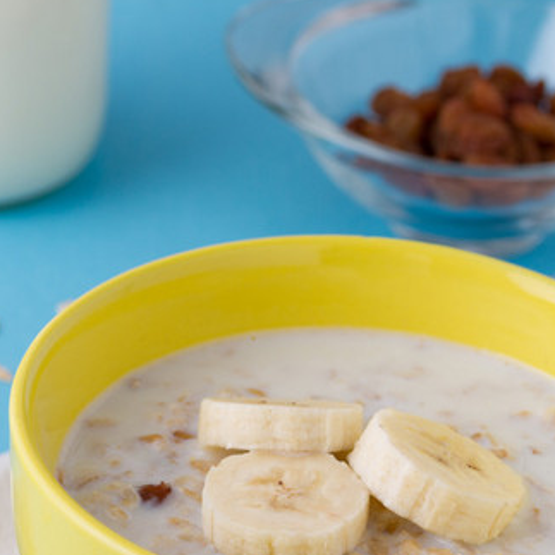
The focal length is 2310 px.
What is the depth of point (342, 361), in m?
0.473
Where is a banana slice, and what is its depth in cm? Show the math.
Location: (437, 476)
Edge pixels: (359, 437), (512, 516)
Span in the image = √((512 − 359)² + (516 − 437)²) = 172 px
Physical span ≈ 3.1 cm
Distance from the camera = focal length × physical span / span in the image = 2310 × 3.1 / 172 = 41.6 cm
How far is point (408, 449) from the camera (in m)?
0.418
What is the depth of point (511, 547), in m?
0.419
